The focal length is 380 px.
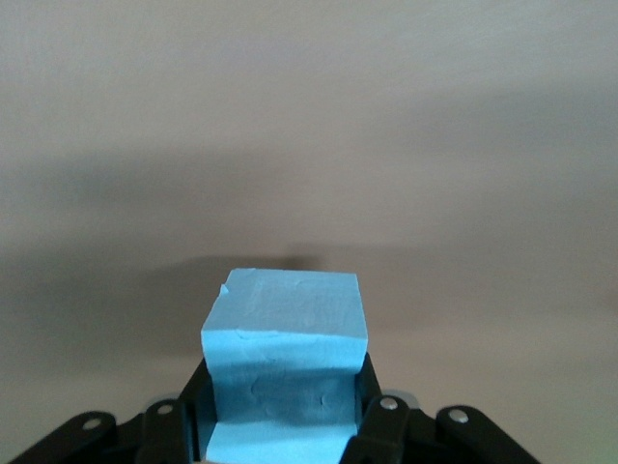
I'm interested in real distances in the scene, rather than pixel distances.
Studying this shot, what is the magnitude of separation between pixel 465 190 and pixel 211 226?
0.154 metres

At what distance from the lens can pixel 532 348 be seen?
0.265 meters

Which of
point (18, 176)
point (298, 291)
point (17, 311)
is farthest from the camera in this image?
point (17, 311)

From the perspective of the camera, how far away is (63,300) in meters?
0.241

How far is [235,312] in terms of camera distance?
0.466ft

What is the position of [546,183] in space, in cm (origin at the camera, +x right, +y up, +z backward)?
(14.1, 3.0, -22.2)

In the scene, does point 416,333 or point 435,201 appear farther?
point 416,333

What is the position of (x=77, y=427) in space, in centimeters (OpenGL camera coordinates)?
(-6.5, -5.4, -10.3)

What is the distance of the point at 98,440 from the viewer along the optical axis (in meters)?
0.099

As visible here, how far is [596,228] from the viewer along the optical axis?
233 millimetres

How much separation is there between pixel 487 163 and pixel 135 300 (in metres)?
0.234

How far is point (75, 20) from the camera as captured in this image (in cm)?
18.6

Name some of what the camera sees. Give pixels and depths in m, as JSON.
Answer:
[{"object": "blue block", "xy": [286, 373], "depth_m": 0.135}]

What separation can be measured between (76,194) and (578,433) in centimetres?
40.2

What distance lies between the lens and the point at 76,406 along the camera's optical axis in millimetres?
272

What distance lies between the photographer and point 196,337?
25.3 centimetres

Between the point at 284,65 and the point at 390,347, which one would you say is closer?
the point at 284,65

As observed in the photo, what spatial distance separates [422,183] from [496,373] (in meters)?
0.158
